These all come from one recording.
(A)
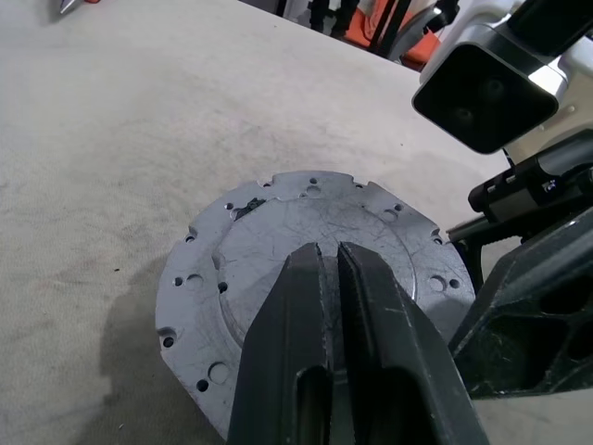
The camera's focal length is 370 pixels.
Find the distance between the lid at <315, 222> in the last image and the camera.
Close to 4.8 inches.

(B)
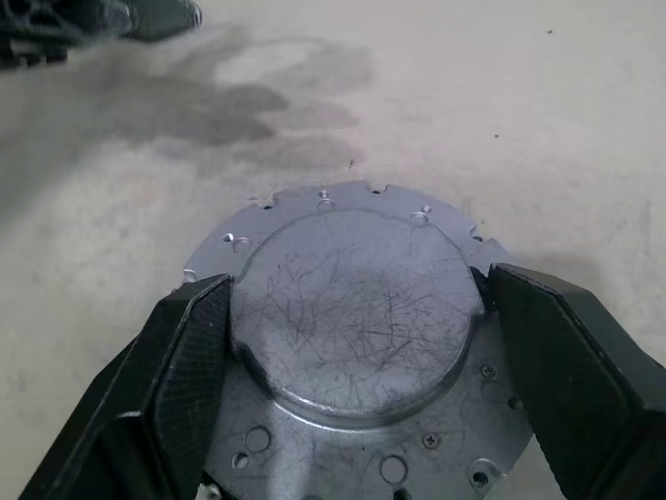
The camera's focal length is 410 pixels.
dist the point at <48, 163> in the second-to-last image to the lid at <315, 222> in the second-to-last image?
I get 5.1 inches.

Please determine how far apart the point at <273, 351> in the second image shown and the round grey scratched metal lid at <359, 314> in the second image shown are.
My estimate is 0.8 inches.

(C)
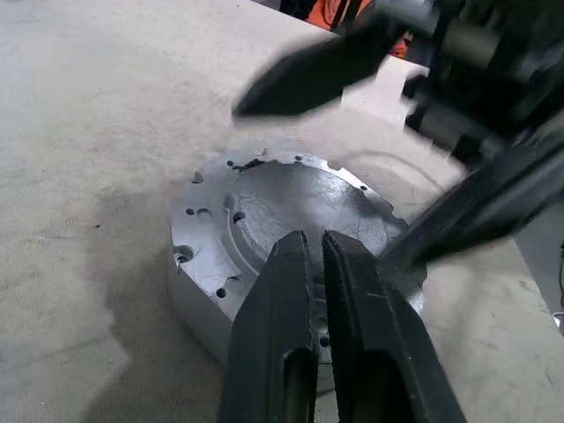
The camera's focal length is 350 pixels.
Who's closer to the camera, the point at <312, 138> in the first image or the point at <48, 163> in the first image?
It's the point at <48, 163> in the first image.

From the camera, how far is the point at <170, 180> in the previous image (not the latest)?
It's roughly 8.8 inches from the lens.

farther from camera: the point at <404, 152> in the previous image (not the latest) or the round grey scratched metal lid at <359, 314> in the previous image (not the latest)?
The farther one is the point at <404, 152> in the previous image (not the latest).

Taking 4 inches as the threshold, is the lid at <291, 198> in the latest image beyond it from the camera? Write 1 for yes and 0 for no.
1

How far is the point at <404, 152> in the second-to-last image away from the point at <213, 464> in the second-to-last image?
I get 6.5 inches.

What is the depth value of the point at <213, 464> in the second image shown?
Estimated at 3.1 inches.

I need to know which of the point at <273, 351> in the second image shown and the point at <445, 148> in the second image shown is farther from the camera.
The point at <445, 148> in the second image shown sits farther back.

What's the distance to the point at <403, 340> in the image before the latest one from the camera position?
It's roughly 3.5 inches from the lens.

